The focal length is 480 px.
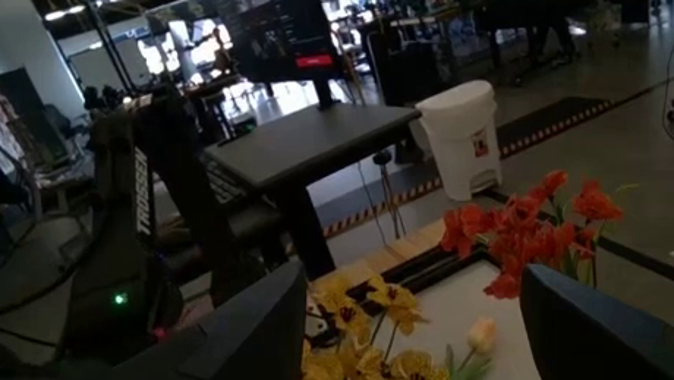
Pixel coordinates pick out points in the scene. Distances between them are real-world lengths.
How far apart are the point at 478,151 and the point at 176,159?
2291mm

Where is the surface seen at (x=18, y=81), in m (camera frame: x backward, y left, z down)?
(-4.577, 2.903, -0.991)

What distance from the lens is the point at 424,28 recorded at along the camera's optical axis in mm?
4745

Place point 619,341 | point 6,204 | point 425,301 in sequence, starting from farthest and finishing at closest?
point 6,204 > point 425,301 > point 619,341

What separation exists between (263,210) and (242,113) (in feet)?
8.803

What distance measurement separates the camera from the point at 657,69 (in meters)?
3.593

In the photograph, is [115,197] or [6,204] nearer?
[115,197]

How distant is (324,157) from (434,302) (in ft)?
1.548

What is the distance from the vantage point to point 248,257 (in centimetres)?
67.4

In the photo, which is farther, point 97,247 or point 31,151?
point 31,151

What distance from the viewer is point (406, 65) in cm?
444.1

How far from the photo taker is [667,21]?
4.511m

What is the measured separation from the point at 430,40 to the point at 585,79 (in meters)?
1.546

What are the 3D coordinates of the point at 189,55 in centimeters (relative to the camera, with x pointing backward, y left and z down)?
(-378.2, 112.5, -103.9)

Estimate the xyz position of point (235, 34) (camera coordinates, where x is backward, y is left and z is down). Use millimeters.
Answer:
(-1460, 301, -465)

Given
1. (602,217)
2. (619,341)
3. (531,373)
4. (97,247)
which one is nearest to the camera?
(619,341)

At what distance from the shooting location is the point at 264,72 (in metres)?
1.407

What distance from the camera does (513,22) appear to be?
14.473ft

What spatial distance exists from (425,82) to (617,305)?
15.033 feet

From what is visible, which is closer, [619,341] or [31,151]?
[619,341]

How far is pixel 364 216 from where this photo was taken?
114.11 inches

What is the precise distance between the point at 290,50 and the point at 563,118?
9.037 ft

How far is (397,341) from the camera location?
2.199ft
